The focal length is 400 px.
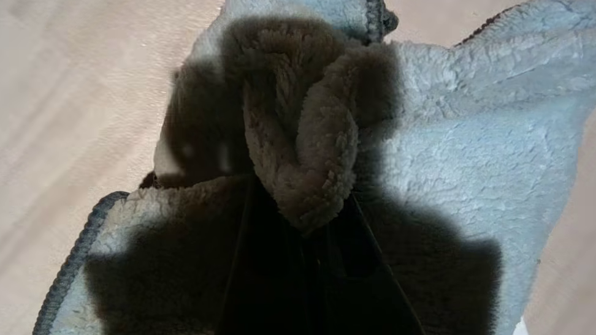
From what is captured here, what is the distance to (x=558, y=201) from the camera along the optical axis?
14.6cm

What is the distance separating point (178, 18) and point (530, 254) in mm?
154

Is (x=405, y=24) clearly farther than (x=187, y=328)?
Yes

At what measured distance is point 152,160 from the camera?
15.1cm

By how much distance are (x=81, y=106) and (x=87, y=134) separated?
11 millimetres

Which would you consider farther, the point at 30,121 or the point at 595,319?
the point at 595,319

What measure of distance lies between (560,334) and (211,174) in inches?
6.35

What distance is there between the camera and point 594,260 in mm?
173

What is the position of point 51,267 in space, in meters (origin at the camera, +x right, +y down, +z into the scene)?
(-0.101, 0.041, 0.153)

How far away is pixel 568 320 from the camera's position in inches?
6.89

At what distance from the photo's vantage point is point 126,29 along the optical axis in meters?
0.145

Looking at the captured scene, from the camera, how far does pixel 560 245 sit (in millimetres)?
171

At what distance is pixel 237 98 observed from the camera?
124 millimetres

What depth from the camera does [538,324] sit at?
0.174 m

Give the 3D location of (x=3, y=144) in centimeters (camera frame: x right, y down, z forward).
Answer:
(-11.5, -0.9, 14.6)

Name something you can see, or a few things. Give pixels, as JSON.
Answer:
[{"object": "pale blue fleecy cloth", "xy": [485, 135]}]

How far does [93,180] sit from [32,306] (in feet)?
0.196
